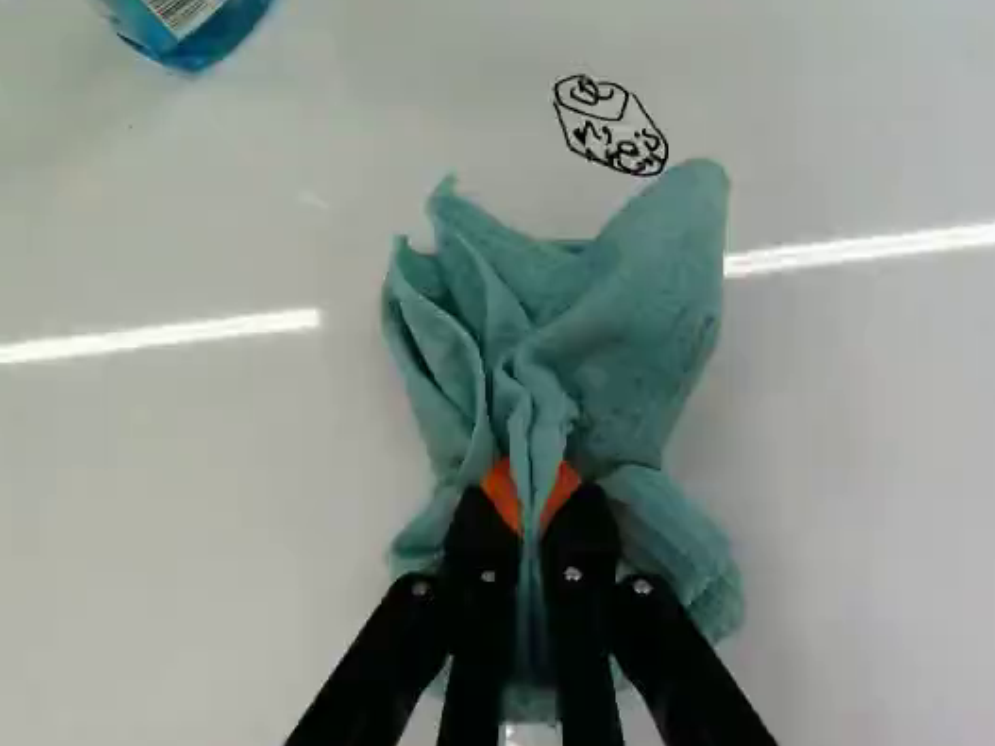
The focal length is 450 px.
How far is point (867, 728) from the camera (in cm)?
19.1
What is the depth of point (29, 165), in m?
0.264
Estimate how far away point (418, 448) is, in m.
0.223
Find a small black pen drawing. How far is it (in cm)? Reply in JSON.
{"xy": [608, 127], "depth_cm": 24.3}
